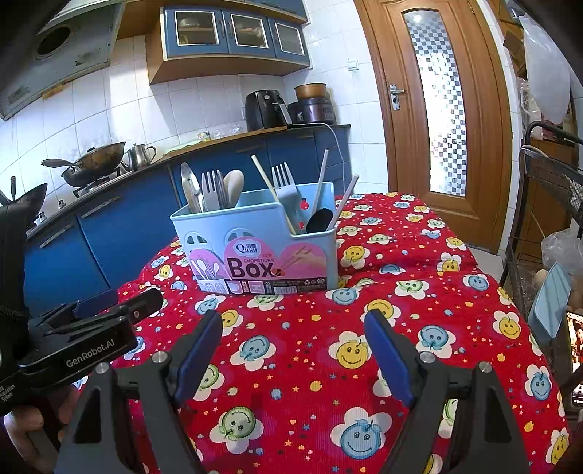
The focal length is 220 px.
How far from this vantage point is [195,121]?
1102 millimetres

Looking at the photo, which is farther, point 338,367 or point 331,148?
point 331,148

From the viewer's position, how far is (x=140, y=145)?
0.841 metres

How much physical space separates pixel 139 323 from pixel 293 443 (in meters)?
0.245

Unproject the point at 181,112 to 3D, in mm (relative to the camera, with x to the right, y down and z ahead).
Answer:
(-660, -835, 1016)

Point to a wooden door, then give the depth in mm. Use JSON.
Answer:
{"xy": [437, 109], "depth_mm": 919}

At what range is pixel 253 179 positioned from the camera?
953 millimetres

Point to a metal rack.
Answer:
(551,163)

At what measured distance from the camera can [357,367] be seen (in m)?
0.153

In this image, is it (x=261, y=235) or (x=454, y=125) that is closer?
(x=261, y=235)

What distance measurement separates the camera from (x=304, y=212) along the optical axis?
0.266 meters

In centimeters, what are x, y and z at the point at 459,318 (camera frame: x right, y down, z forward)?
(15.8, 6.2, 16.2)

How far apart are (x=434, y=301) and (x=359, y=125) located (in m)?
1.508

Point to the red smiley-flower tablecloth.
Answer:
(401, 277)

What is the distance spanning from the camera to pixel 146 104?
2.771 ft

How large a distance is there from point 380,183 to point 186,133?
1333mm

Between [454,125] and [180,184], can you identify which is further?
[454,125]

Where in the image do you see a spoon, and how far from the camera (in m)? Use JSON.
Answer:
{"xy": [233, 188], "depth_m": 0.228}

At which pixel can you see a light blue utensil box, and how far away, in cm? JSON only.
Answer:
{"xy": [262, 248], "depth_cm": 22.9}

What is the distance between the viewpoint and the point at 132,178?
572mm

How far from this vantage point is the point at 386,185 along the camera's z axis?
1.434 meters

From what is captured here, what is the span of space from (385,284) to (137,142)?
131.8cm

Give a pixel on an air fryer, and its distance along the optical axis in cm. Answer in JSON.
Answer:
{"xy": [266, 109], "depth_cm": 109.7}
